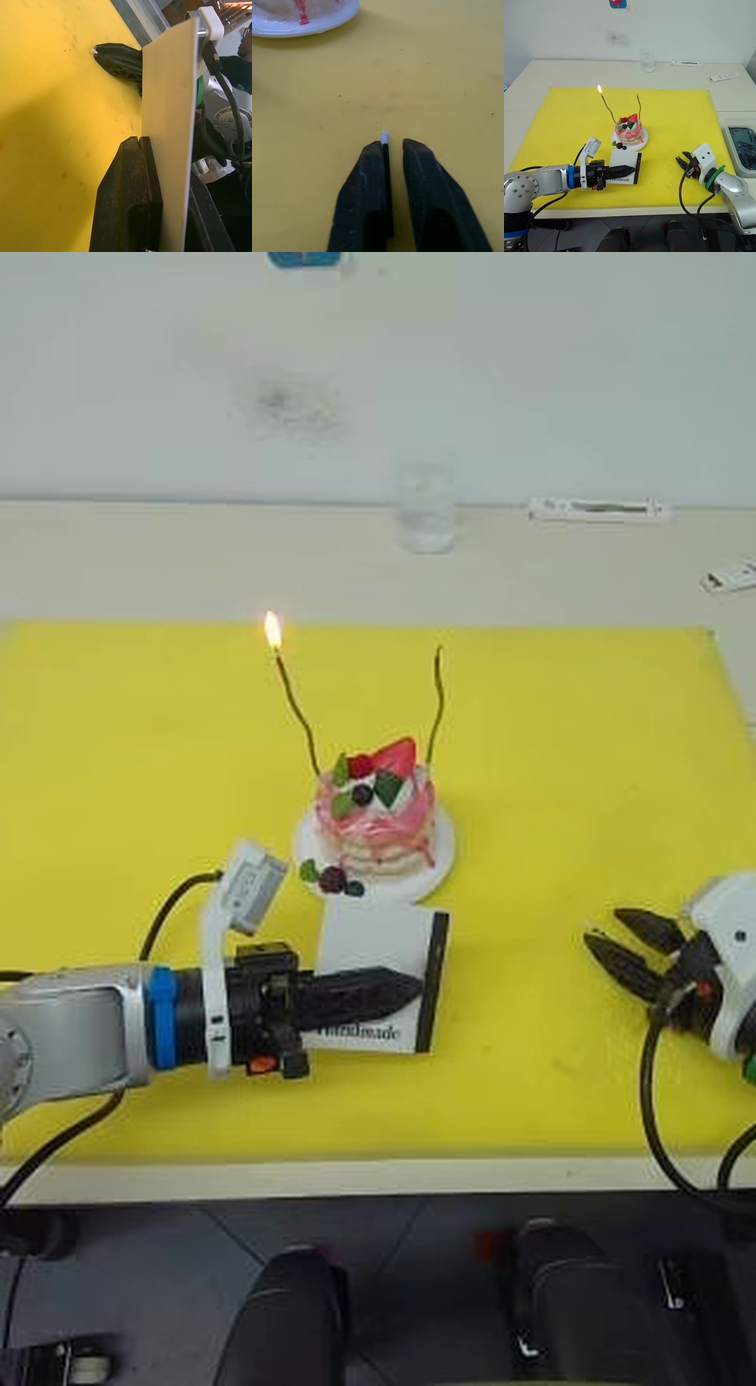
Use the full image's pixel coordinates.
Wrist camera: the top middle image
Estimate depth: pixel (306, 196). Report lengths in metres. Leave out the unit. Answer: 0.091
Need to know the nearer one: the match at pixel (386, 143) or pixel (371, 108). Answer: match at pixel (386, 143)
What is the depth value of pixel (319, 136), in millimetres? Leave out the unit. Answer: 113
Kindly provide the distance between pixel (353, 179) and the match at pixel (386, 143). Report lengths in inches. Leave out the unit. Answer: 1.6
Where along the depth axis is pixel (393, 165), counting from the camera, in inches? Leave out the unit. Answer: 4.0
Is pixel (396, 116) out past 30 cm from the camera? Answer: no
